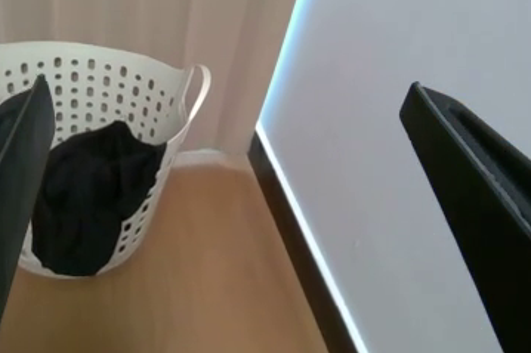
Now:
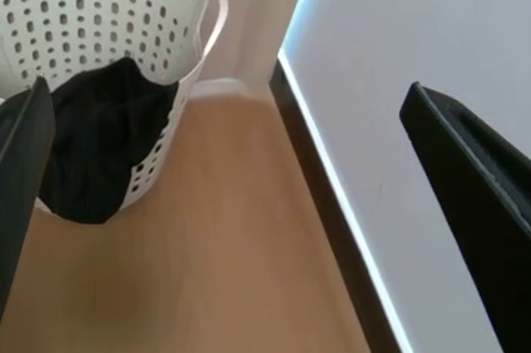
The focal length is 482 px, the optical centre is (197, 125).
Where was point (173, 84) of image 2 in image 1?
[162, 145]
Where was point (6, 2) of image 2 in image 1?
[8, 73]
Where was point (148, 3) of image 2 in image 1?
[137, 77]
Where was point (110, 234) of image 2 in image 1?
[97, 295]
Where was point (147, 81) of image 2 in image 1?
[137, 141]
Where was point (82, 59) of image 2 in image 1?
[73, 128]
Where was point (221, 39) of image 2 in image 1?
[204, 106]
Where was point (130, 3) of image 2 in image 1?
[121, 77]
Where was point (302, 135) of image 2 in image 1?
[280, 200]
